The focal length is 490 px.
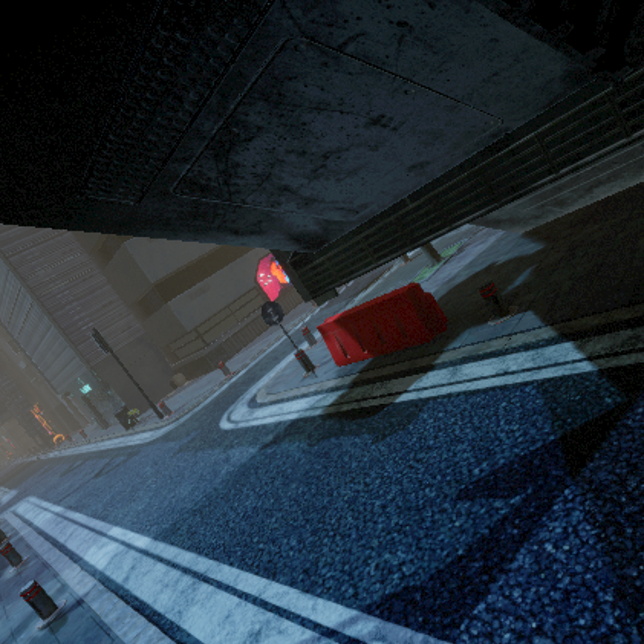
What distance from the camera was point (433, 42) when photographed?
125 inches

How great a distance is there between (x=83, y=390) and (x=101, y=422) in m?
2.50

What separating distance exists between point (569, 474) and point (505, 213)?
261 inches

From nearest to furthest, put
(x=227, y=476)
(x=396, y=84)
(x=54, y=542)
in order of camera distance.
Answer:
(x=396, y=84) → (x=227, y=476) → (x=54, y=542)

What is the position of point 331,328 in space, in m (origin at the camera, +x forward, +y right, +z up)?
(9.43, 0.19, -0.10)

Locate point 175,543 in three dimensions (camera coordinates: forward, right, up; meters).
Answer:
(6.98, -2.04, -3.08)

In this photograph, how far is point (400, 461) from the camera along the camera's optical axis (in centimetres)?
521

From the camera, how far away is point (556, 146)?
4.29 metres

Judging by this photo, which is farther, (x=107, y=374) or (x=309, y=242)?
(x=107, y=374)

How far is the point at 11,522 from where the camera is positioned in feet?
58.4

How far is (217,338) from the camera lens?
22062mm

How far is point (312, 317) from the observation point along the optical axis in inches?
722

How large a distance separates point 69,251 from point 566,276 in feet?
73.1

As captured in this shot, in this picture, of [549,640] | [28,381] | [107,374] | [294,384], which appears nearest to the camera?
[549,640]

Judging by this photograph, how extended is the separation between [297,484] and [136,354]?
19.3 metres

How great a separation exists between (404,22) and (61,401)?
41236mm

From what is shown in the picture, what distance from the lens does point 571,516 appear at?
322 centimetres

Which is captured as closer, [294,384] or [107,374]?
[294,384]

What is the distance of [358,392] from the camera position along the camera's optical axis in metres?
7.92

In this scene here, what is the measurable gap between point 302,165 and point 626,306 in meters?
3.71

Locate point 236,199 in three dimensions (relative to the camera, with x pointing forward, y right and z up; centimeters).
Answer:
(505, -88, 127)

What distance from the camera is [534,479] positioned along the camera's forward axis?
12.2 ft

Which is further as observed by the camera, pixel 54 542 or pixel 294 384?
pixel 54 542
